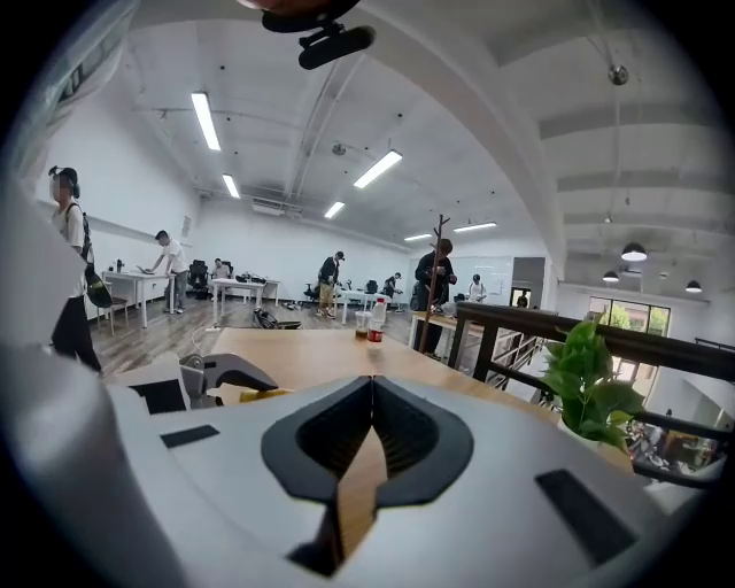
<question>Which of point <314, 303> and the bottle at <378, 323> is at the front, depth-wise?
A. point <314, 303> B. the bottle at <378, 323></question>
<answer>B</answer>
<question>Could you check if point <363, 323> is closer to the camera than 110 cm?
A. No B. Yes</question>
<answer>B</answer>
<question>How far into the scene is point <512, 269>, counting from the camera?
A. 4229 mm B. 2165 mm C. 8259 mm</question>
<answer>A</answer>
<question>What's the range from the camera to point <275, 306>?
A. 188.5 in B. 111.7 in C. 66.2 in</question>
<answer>A</answer>
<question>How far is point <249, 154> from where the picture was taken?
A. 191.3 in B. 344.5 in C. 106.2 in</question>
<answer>C</answer>
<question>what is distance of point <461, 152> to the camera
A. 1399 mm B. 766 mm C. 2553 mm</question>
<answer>C</answer>
